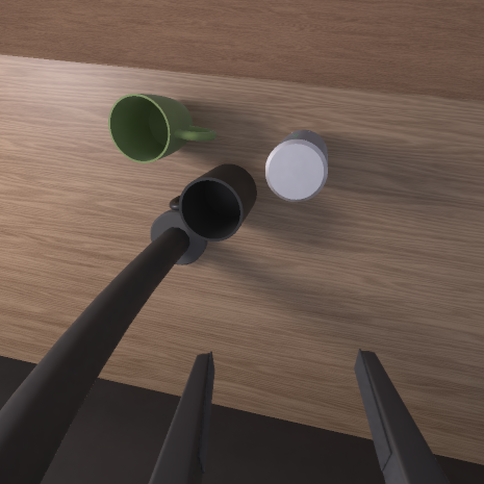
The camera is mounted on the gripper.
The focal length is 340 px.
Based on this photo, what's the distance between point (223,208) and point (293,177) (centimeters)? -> 17.9 cm
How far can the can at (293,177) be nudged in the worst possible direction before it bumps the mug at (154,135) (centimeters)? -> 7.8 cm
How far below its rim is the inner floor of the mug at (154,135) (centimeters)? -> 8.8 cm
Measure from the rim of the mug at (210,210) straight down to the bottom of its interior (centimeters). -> 9.0 cm
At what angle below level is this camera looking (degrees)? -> 64°
